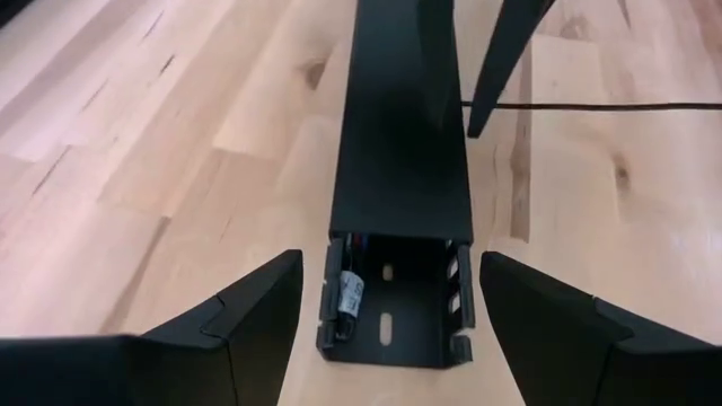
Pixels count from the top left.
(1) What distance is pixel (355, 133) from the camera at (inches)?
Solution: 6.2 inches
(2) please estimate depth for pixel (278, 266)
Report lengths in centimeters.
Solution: 9.1 centimeters
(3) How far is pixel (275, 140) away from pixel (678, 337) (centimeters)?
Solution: 18.4 centimeters
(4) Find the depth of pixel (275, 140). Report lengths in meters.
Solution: 0.203 meters
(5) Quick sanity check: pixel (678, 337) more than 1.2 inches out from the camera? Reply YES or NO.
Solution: YES
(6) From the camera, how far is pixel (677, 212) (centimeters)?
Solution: 18.5 centimeters
